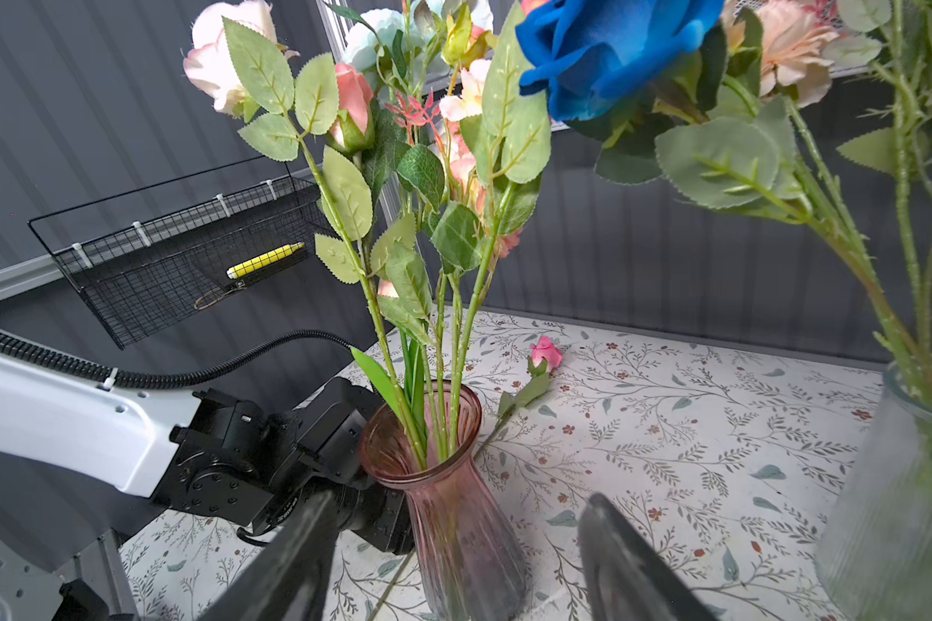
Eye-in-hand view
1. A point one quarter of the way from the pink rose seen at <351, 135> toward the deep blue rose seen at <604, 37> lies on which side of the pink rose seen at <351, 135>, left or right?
right
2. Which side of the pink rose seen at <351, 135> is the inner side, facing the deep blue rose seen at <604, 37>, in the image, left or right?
right
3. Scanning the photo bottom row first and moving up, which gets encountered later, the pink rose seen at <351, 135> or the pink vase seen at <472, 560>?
the pink rose
